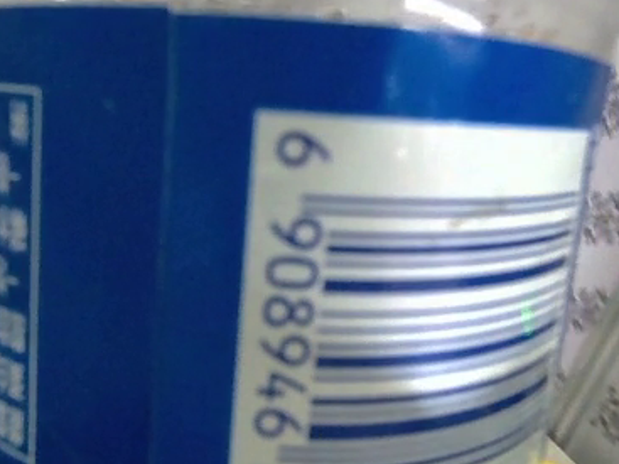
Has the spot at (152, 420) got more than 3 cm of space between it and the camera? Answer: yep
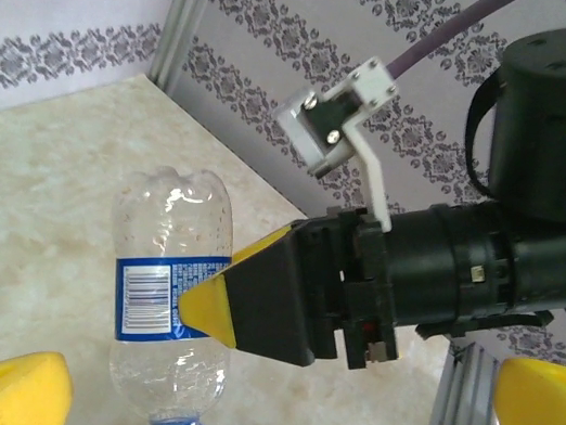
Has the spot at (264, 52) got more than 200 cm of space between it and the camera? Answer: nope
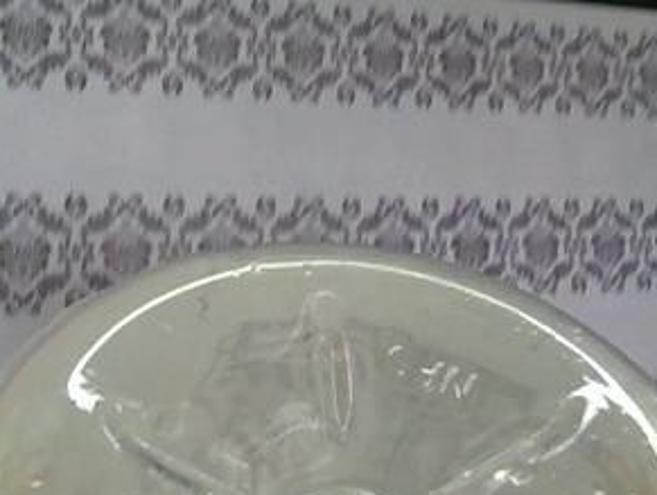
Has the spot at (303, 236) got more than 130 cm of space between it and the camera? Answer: nope
